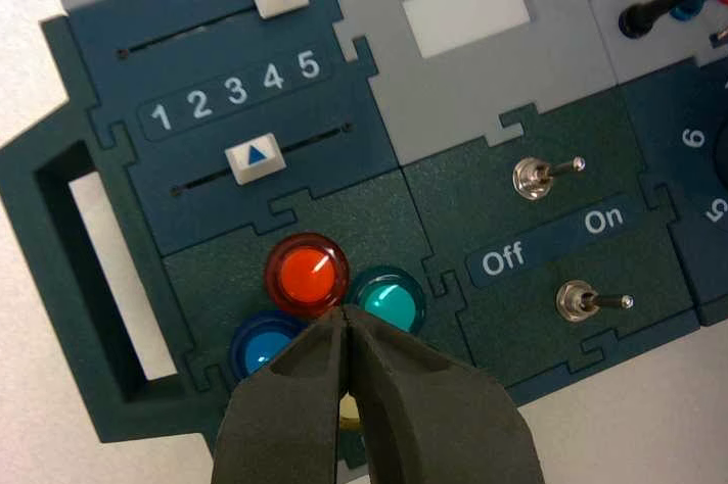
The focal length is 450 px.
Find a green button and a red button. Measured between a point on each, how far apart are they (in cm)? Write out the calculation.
Green button: at (389, 300), depth ≈ 16.8 cm
Red button: at (306, 273), depth ≈ 16.5 cm
Gap in the image plane ≈ 3.3 cm
Depth gap = 16.8 - 16.5 = 0.3 cm
Distance = √(gap in the image plane² + depth gap²) = √(3.3² + 0.3²) = 3.3 cm
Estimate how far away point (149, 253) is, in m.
0.169
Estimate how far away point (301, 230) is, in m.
0.173
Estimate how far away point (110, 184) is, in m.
0.167
